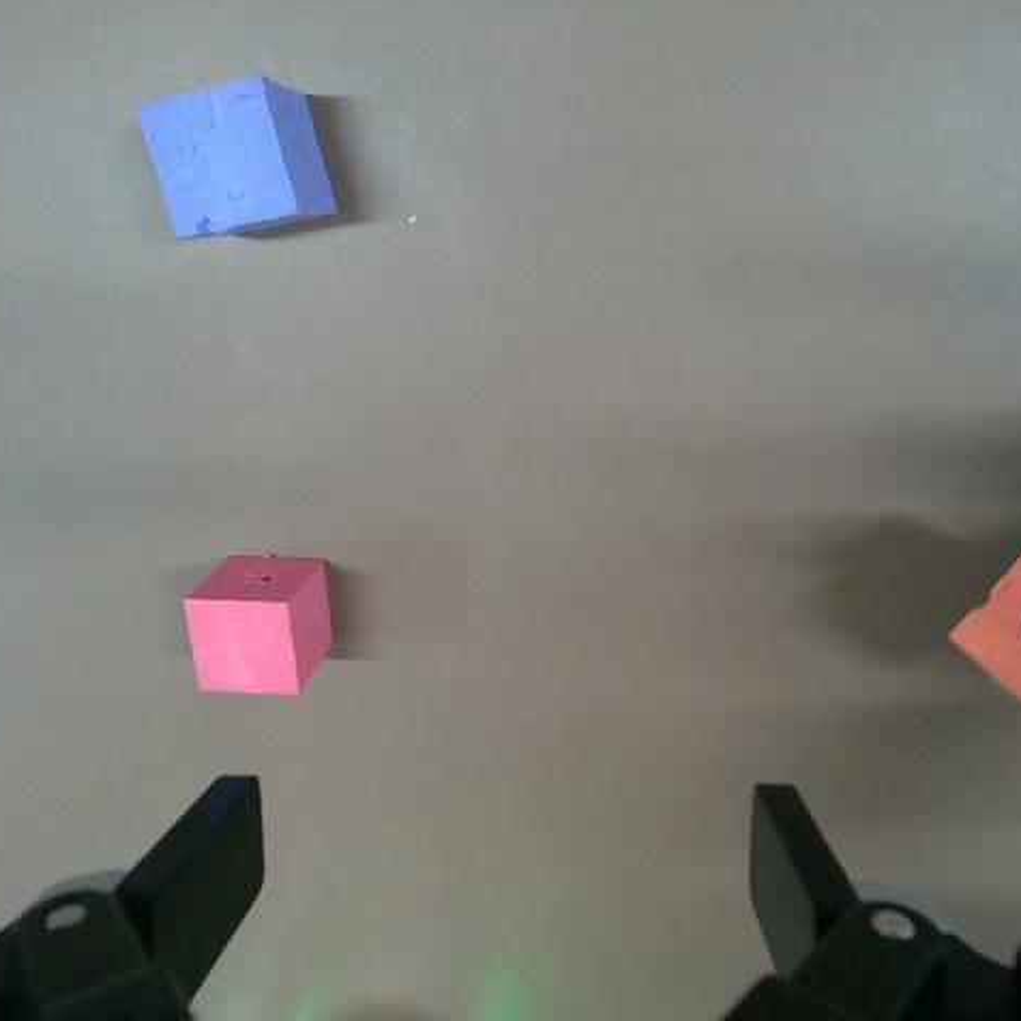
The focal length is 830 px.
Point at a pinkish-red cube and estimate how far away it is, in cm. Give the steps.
Position in the image: (260, 633)
Endpoints: (187, 625), (329, 625)
Span in pixels = 329 - 187 = 142 px
Physical span ~ 7.9 cm
Distance = focal length * physical span / span in pixels = 830 * 7.9 / 142 = 46.2 cm
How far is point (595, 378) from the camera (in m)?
0.457
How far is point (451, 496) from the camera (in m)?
0.486
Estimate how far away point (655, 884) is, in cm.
57.5
